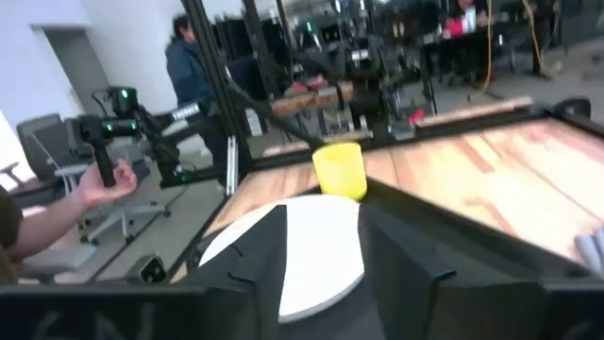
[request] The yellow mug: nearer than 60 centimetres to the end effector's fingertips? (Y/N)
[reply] Y
